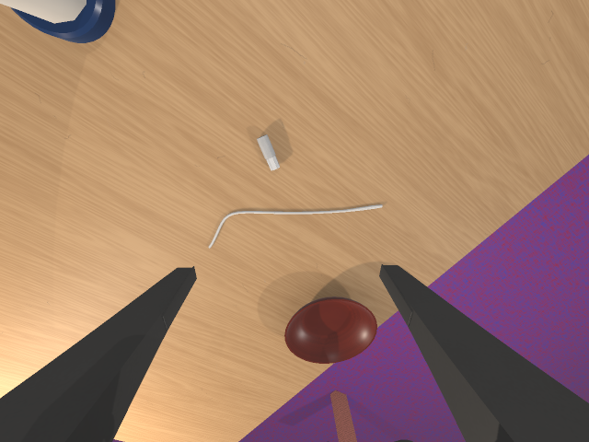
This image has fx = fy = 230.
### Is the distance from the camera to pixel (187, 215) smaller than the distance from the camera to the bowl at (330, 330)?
Yes

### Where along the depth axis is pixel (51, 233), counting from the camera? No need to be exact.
Approximately 0.31 m

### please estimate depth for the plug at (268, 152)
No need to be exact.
Approximately 0.27 m

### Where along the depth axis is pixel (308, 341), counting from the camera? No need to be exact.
Approximately 0.41 m

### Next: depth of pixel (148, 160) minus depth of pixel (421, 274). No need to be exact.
Approximately -0.10 m

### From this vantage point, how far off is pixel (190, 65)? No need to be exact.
Approximately 0.24 m

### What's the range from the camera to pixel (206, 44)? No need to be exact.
Approximately 0.23 m

